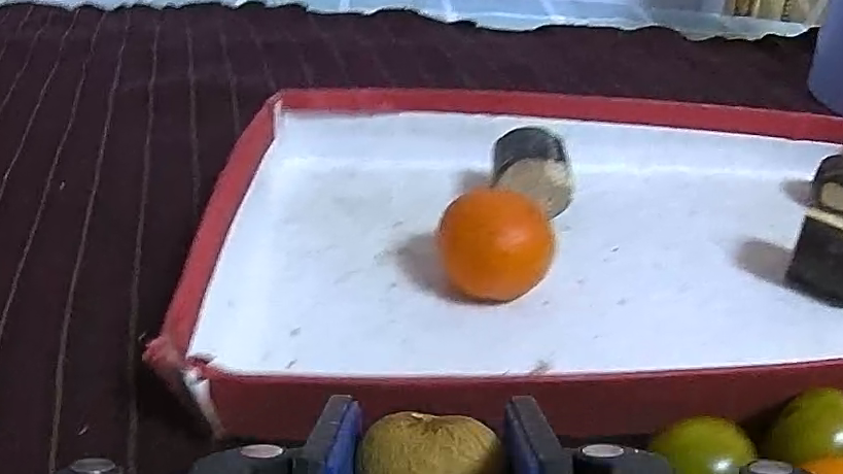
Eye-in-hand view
Q: If y grows downward from the top of the photo, does the orange seen at <492, 230> have a smaller y than the yellow-green fruit seen at <429, 472>?
A: yes
Q: Would a student be correct in claiming the camera is closer to the orange seen at <492, 230> than to the yellow-green fruit seen at <429, 472>?
A: no
Q: Someone ordered these by distance from the lens, farthest first: the orange seen at <492, 230>, then the yellow-green fruit seen at <429, 472>. Is that correct or wrong?
A: correct
